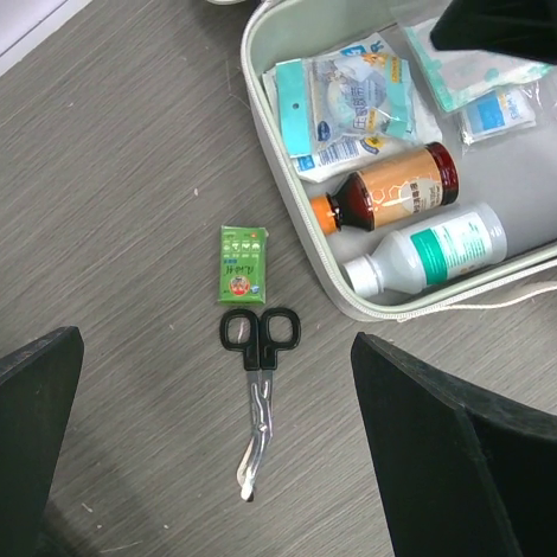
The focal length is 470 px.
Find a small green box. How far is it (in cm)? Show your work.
Location: (243, 243)
Opposite edges: (241, 303), (243, 228)
Size in the image = sqrt((243 - 241)**2 + (303 - 228)**2) = 75 px
Real size ~ 5.7 cm
Depth = focal length * real size / size in the image = 470 * 5.7 / 75 = 35.7 cm
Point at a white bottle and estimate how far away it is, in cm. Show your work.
Location: (452, 243)
Opposite edges: (415, 224), (437, 283)
Size in the image = sqrt((437 - 415)**2 + (283 - 224)**2) = 63 px
Real size ~ 4.1 cm
Depth = focal length * real size / size in the image = 470 * 4.1 / 63 = 30.6 cm
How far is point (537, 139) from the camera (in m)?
0.332
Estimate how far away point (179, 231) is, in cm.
38.4
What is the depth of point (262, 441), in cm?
35.2
